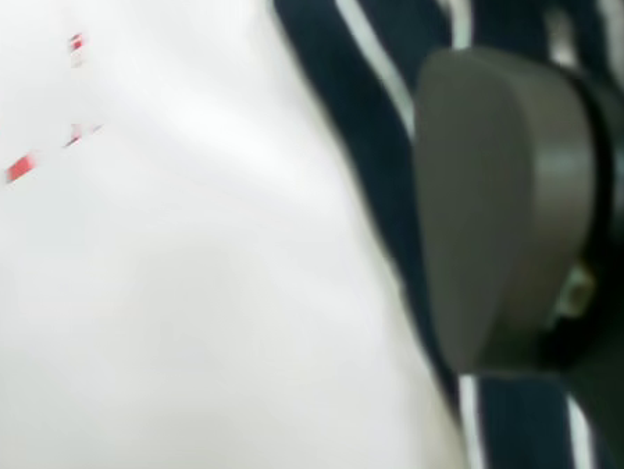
* **depth to the point at (395, 27) (millimetres):** 232
* **the point at (220, 157) depth value (millimetres):** 275
* **estimated depth of the point at (324, 220) (millimetres):** 253
